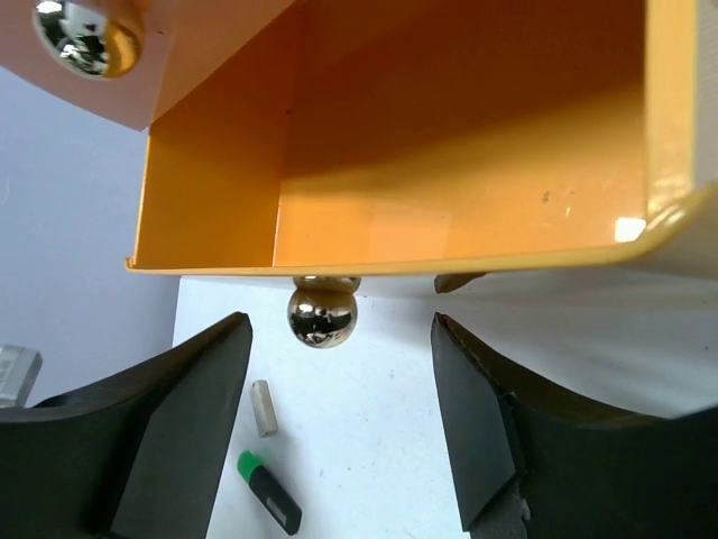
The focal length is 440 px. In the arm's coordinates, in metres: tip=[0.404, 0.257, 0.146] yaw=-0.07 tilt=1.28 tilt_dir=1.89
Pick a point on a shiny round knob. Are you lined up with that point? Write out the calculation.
Shiny round knob: pixel (95, 38)
Going straight down, the gripper lands at: (340, 325)
Error right in the image ≈ -0.003 m
Error up in the image ≈ 0.072 m
Image right, in the arm's axes = (cos(yaw), sin(yaw)) = (cos(-0.07), sin(-0.07)) = (0.998, -0.070)
Image up, in the arm's axes = (-sin(yaw), cos(yaw)) = (0.070, 0.998)
Move = error right * image right + error up * image up = -0.003 * (0.998, -0.070) + 0.072 * (0.070, 0.998) = (0.002, 0.072) m
Target = tip + move = (0.404, 0.257) + (0.002, 0.072) = (0.406, 0.329) m
Length of the move = sqrt(0.002^2 + 0.072^2) = 0.072 m
Lined up (within 0.02 m)? 0.072 >= 0.02, so no
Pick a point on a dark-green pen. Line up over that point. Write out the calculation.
Dark-green pen: pixel (283, 508)
Going straight down, the gripper lands at: (340, 325)
Error right in the image ≈ -0.252 m
Error up in the image ≈ -0.140 m
Image right, in the arm's axes = (cos(yaw), sin(yaw)) = (cos(-0.07), sin(-0.07)) = (0.998, -0.070)
Image up, in the arm's axes = (-sin(yaw), cos(yaw)) = (0.070, 0.998)
Move = error right * image right + error up * image up = -0.252 * (0.998, -0.070) + (-0.140) * (0.070, 0.998) = (-0.261, -0.122) m
Target = tip + move = (0.404, 0.257) + (-0.261, -0.122) = (0.143, 0.135) m
Length of the move = sqrt((-0.261)^2 + (-0.122)^2) = 0.288 m
Lined up before the move (within 0.02 m)? 0.288 >= 0.02, so no
